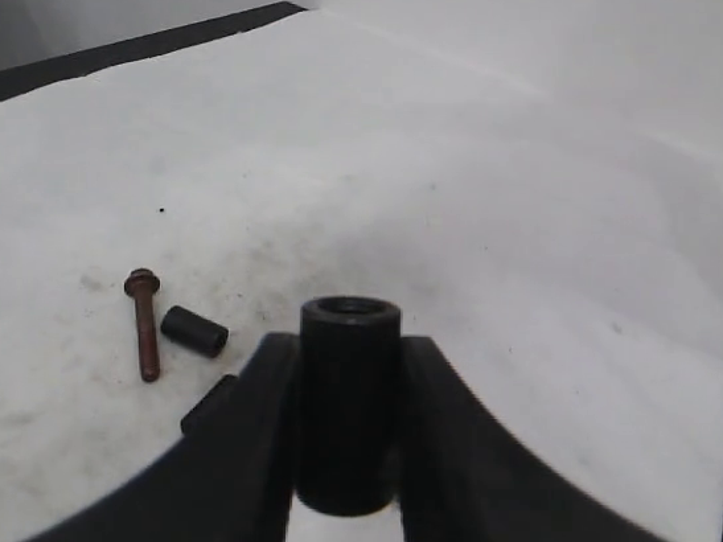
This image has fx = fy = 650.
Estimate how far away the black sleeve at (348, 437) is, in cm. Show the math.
Physical size ~ 3.6 cm
Opposite edges: (346, 516), (352, 297)
Size in the image = sqrt((352 - 346)**2 + (516 - 297)**2) = 219 px
Depth = focal length * physical size / size in the image = 650 * 3.6 / 219 = 10.7 cm
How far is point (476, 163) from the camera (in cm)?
59.3
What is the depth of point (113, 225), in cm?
44.2
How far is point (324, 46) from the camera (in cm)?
77.9
